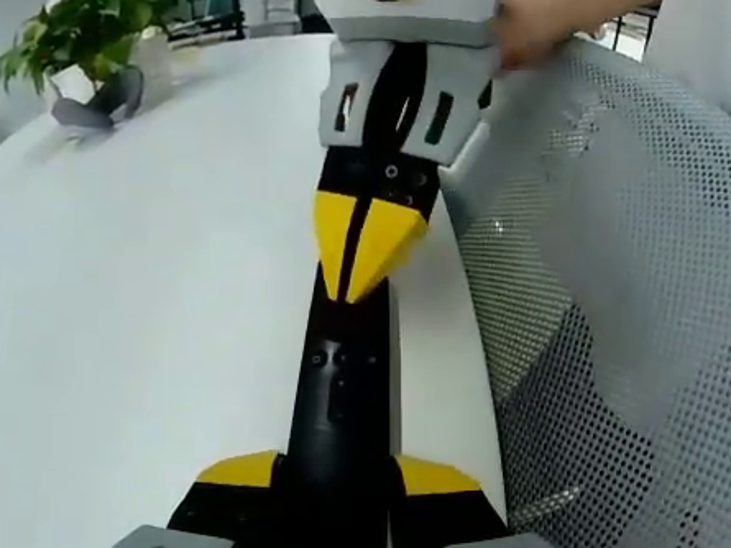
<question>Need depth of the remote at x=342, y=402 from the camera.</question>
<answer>5.0 in</answer>
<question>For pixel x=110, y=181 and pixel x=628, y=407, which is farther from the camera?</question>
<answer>pixel x=110, y=181</answer>
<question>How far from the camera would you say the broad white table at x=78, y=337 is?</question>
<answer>5.8 in</answer>
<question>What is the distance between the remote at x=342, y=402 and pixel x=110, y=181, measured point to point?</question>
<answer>12.7 in</answer>
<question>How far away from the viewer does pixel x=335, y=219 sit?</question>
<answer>5.7 in</answer>
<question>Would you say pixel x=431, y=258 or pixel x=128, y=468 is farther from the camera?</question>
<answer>pixel x=431, y=258</answer>
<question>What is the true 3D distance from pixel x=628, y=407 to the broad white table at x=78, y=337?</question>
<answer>11.3 in</answer>
